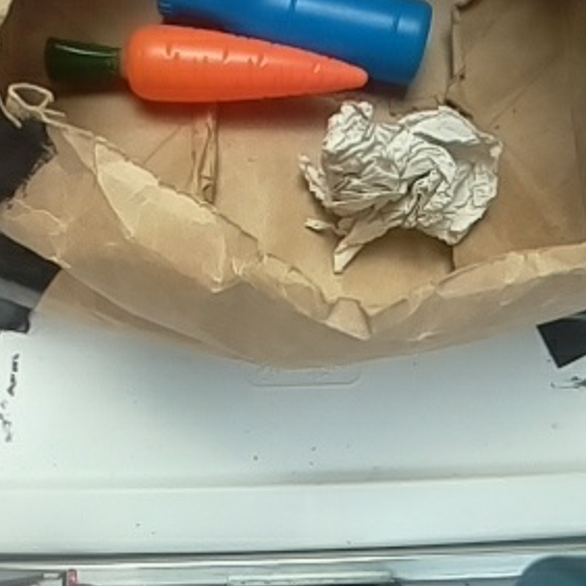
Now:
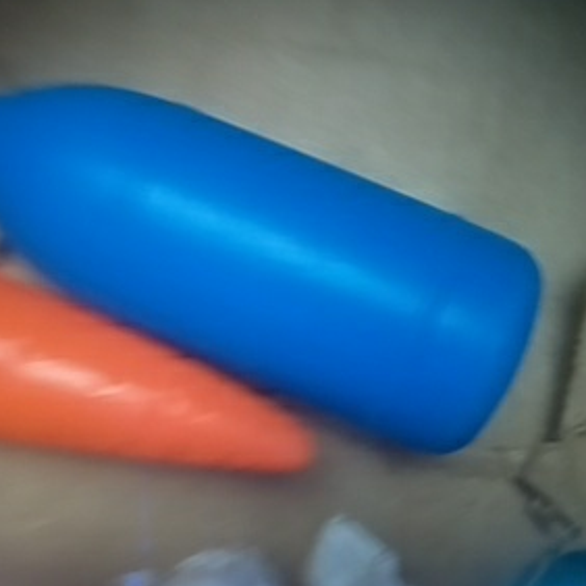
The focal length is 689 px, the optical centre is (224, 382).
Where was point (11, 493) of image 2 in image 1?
[239, 145]
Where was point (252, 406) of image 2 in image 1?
[342, 64]
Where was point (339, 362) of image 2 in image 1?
[370, 41]
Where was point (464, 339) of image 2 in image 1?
[409, 24]
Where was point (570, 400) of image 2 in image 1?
[455, 68]
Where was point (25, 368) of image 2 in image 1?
[262, 58]
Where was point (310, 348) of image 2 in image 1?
[359, 38]
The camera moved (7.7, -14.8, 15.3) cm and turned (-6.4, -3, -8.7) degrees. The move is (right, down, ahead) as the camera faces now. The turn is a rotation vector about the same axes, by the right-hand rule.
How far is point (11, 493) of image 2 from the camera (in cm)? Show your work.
In image 1: (239, 145)
Lens distortion: small
Corrected for the turn = (239, 145) rotated by (6.4, 3, 8.7) degrees = (320, 62)
Parallax in y = 62 - 493 = -431 px
Pixels from centre = 62 - 382 = -320 px
Depth = (focal length × move down - pixels from centre × move ahead) / parallax = (689 × (-14.8) - (-320) × 15.3) / (-431) = (-10197.2 - (-4896)) / (-431) = -5301.2 / (-431) = 12.3 cm
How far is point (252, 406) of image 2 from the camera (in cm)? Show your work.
In image 1: (342, 64)
Lens distortion: small
Corrected for the turn = (342, 64) rotated by (6.4, 3, 8.7) degrees = (444, -13)
Parallax in y = -13 - 406 = -419 px
Pixels from centre = -13 - 382 = -395 px
Depth = (focal length × move down - pixels from centre × move ahead) / parallax = (689 × (-14.8) - (-395) × 15.3) / (-419) = (-10197.2 - (-6043.5)) / (-419) = -4153.7 / (-419) = 9.9 cm
